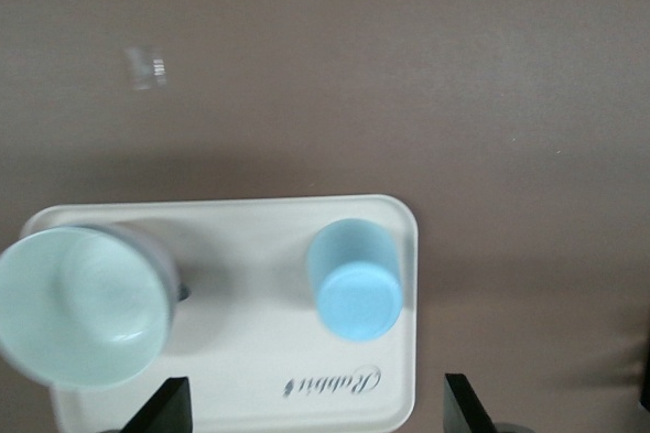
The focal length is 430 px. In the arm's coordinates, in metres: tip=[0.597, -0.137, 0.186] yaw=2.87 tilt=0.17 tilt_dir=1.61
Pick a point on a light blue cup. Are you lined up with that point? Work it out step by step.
Light blue cup: pixel (354, 258)
Going straight down, the gripper lands at: (320, 276)
Offset right in the picture ≈ 0.022 m
Offset up in the picture ≈ 0.011 m
Picture right, in the arm's axes = (cos(yaw), sin(yaw)) = (cos(2.87), sin(2.87)) = (-0.963, 0.268)
Picture up, in the arm's axes = (-sin(yaw), cos(yaw)) = (-0.268, -0.963)
Move = offset right × picture right + offset up × picture up = 0.022 × (-0.963, 0.268) + 0.011 × (-0.268, -0.963) = (-0.024, -0.005) m
Target = tip + move = (0.597, -0.137) + (-0.024, -0.005) = (0.573, -0.142) m
Length of the move = √((-0.024)² + (-0.005)²) = 0.025 m
Lined up (within 0.02 m)? 0.025 ≥ 0.02, so no
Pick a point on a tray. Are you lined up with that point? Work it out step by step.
Tray: pixel (274, 379)
Going straight down, the gripper lands at: (320, 276)
Offset right in the picture ≈ -0.044 m
Offset up in the picture ≈ -0.125 m
Picture right, in the arm's axes = (cos(yaw), sin(yaw)) = (cos(2.87), sin(2.87)) = (-0.963, 0.268)
Picture up, in the arm's axes = (-sin(yaw), cos(yaw)) = (-0.268, -0.963)
Move = offset right × picture right + offset up × picture up = -0.044 × (-0.963, 0.268) + (-0.125) × (-0.268, -0.963) = (0.076, 0.109) m
Target = tip + move = (0.597, -0.137) + (0.076, 0.109) = (0.673, -0.028) m
Length of the move = √(0.076² + 0.109²) = 0.133 m
Lined up (within 0.02 m)? 0.133 ≥ 0.02, so no
